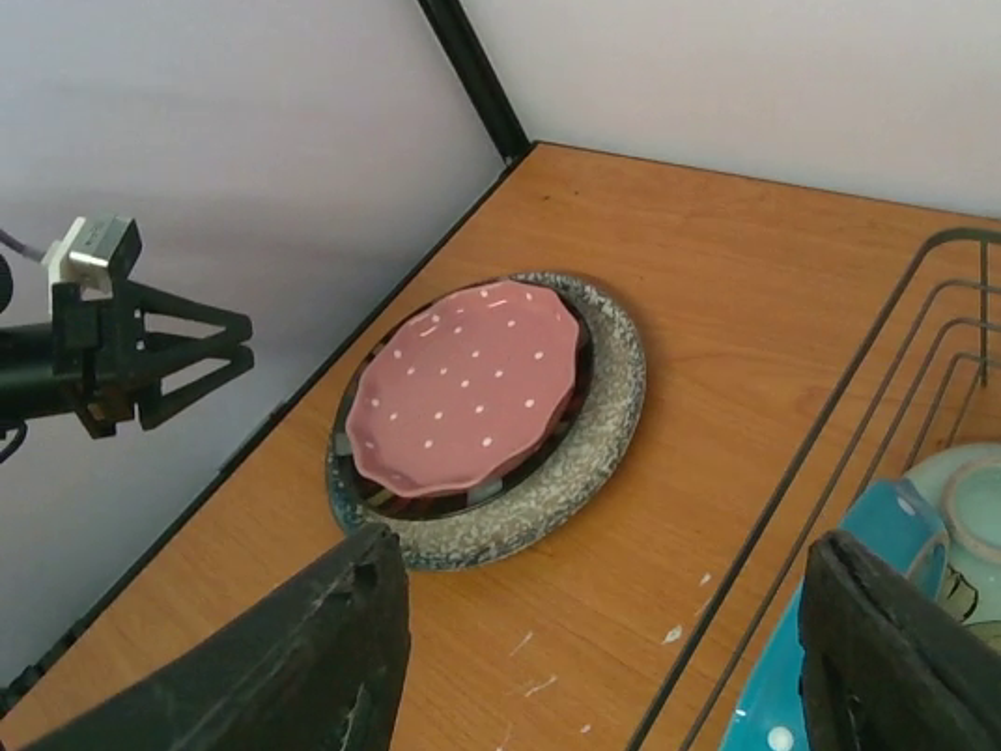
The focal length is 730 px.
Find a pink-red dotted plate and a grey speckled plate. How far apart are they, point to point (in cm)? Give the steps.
Pink-red dotted plate: at (471, 382), depth ≈ 57.0 cm
Grey speckled plate: at (508, 522), depth ≈ 50.6 cm
Difference across the image ≈ 9.7 cm
Depth difference = 57.0 - 50.6 = 6.4 cm
Total distance = √(difference across the image² + depth difference²) = √(9.7² + 6.4²) = 11.6 cm
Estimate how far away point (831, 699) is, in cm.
8.3
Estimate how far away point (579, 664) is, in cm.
43.7
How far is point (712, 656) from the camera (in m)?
0.42
